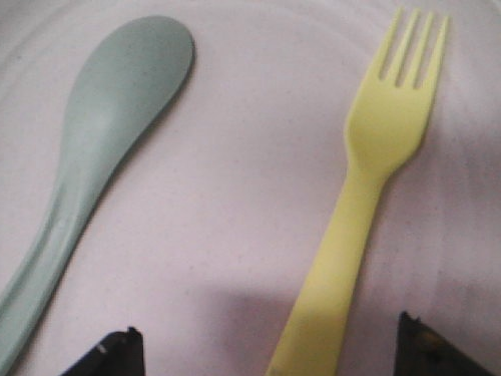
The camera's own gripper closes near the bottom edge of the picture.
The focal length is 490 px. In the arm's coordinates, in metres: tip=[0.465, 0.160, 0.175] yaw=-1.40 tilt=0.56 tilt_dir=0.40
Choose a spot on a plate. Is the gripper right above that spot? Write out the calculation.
Plate: at (241, 252)
Going straight down, the gripper lands at: (287, 352)
Error right in the image ~ -0.016 m
Error up in the image ~ 0.033 m
Image right, in the arm's axes = (cos(yaw), sin(yaw)) = (cos(-1.40), sin(-1.40)) = (0.170, -0.985)
Image up, in the arm's axes = (-sin(yaw), cos(yaw)) = (0.985, 0.170)
Move = error right * image right + error up * image up = -0.016 * (0.170, -0.985) + 0.033 * (0.985, 0.170) = (0.030, 0.021) m
New position = tip + move = (0.465, 0.160) + (0.030, 0.021) = (0.495, 0.181) m
Length of the move = sqrt(0.030**2 + 0.021**2) = 0.037 m
Lined up (within 0.02 m)? 0.037 >= 0.02, so no
